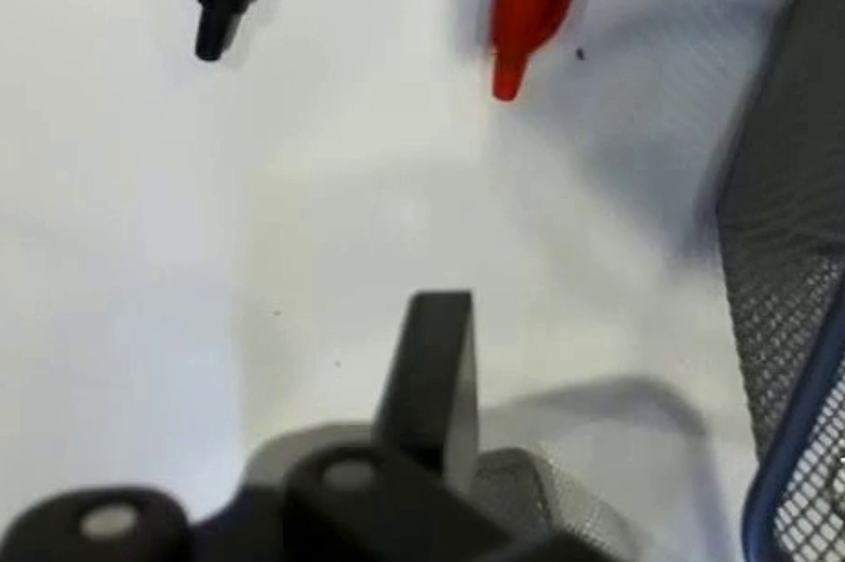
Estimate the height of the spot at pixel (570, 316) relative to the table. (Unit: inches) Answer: It's 0.0 in up.
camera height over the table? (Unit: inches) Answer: The camera is at 10.2 in.
